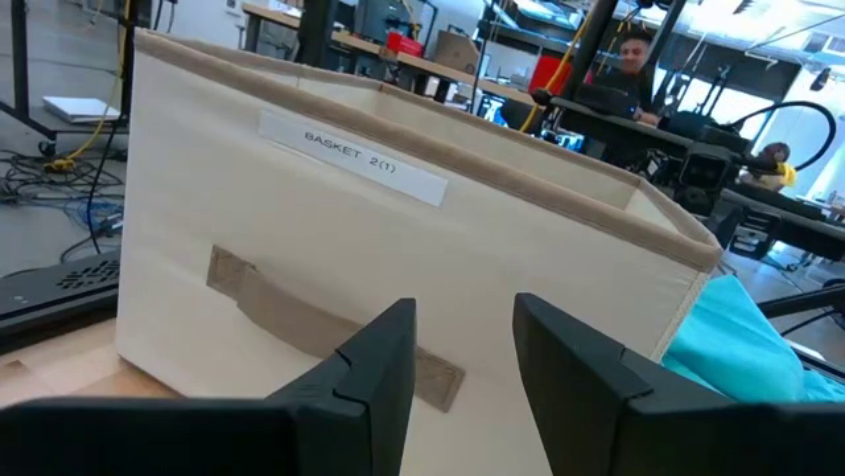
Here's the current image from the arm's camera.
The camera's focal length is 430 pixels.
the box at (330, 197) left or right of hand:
Left.
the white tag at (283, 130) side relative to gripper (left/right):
Left.
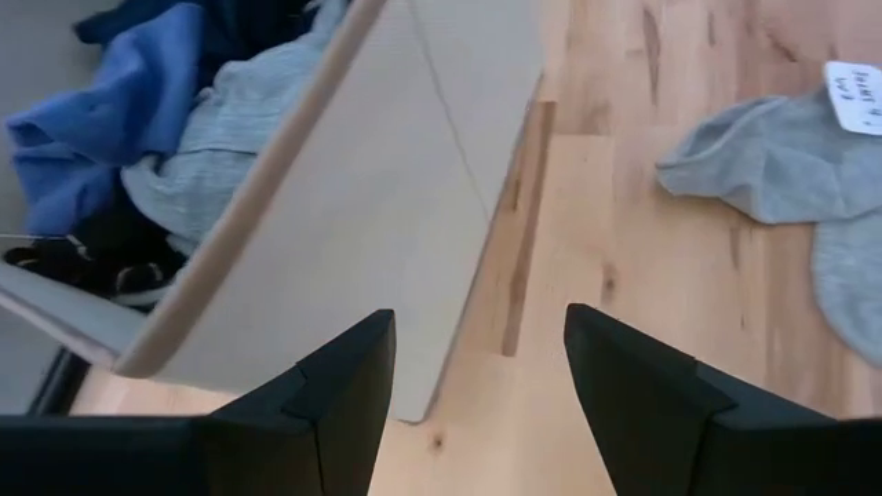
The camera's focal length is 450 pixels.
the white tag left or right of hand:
Right.
